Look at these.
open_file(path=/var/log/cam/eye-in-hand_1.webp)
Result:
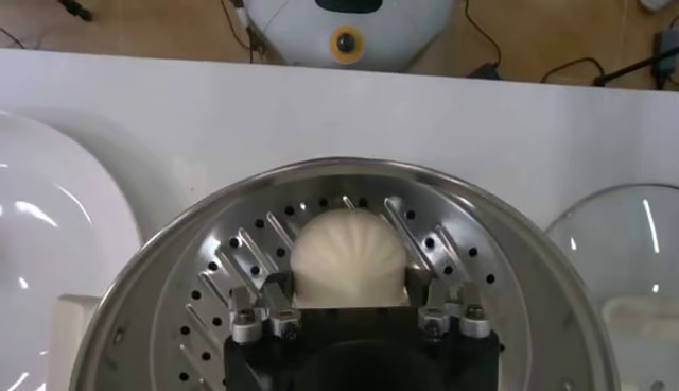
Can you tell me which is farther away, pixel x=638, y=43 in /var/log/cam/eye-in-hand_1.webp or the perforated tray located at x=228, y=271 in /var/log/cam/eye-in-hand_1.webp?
Pixel x=638, y=43 in /var/log/cam/eye-in-hand_1.webp
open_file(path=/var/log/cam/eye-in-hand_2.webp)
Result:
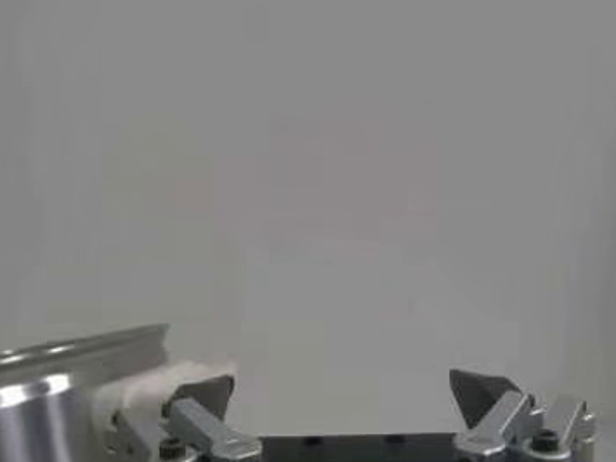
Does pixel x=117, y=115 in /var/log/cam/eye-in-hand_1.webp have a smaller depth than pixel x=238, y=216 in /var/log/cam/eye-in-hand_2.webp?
Yes
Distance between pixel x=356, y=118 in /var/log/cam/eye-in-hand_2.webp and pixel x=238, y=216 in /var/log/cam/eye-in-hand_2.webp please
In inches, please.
7 in
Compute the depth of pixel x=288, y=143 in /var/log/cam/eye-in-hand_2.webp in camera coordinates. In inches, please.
26 in
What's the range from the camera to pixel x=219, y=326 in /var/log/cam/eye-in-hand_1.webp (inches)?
10 in
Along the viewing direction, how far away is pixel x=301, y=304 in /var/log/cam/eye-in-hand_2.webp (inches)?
26 in
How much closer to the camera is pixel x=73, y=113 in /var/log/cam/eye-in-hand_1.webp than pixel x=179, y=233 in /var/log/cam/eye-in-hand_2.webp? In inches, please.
11 in
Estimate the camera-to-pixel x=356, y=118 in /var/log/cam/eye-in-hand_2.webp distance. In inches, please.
26 in
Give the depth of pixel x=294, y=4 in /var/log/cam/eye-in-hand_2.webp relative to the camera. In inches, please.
26 in
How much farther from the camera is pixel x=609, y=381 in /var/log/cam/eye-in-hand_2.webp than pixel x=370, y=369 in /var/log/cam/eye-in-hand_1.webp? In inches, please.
19 in
